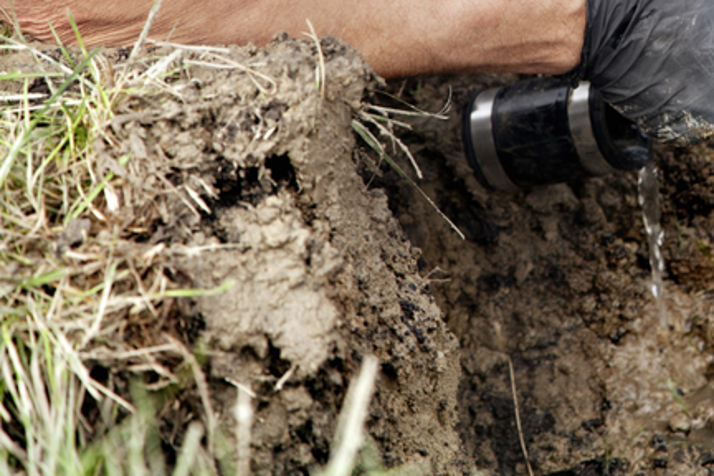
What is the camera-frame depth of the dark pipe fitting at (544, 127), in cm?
230.6
